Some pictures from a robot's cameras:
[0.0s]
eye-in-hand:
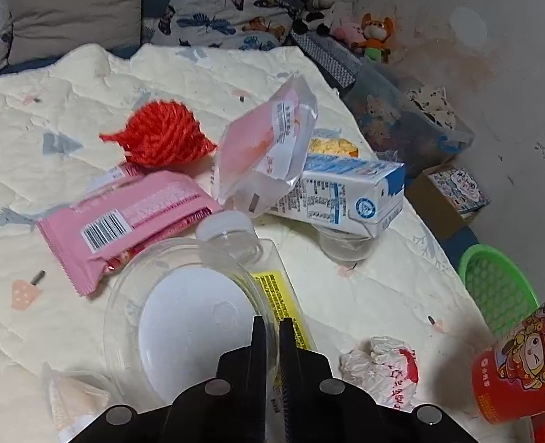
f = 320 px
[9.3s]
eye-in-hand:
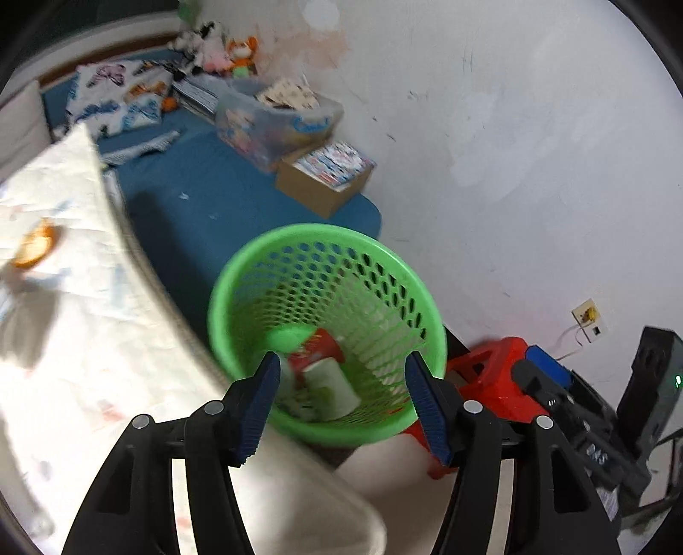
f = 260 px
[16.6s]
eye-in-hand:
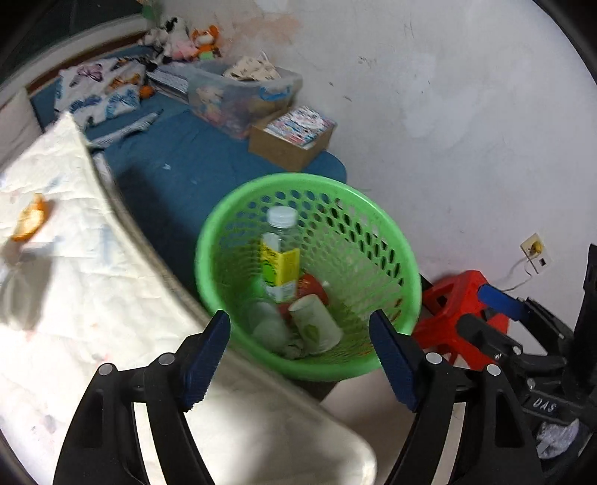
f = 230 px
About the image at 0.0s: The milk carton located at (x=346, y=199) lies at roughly 8.3 inches from the camera.
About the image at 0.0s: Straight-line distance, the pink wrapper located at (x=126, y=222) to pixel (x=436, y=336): 10.8 inches.
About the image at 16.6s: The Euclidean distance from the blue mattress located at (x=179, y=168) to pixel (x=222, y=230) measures 21.0 inches.
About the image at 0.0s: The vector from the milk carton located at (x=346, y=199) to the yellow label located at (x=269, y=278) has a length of 3.2 inches.
